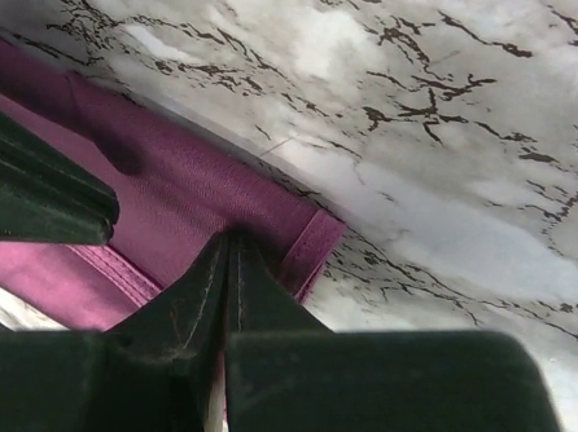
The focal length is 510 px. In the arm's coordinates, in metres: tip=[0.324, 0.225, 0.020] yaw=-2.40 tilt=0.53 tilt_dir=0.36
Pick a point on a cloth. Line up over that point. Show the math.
Cloth: at (184, 190)
Going straight down, the gripper lands at: (241, 230)
Error right in the image: about -0.013 m
Error up in the image: about 0.017 m
Image right, in the arm's axes = (cos(yaw), sin(yaw)) = (cos(-2.40), sin(-2.40)) = (-0.737, -0.675)
Image up, in the arm's axes = (-sin(yaw), cos(yaw)) = (0.675, -0.737)
Move = error right * image right + error up * image up = -0.013 * (-0.737, -0.675) + 0.017 * (0.675, -0.737) = (0.021, -0.004) m
New position = tip + move = (0.324, 0.225) + (0.021, -0.004) = (0.345, 0.221) m
Distance to move = sqrt(0.021^2 + (-0.004)^2) = 0.021 m
Lined up already (within 0.02 m)? 0.021 >= 0.02, so no
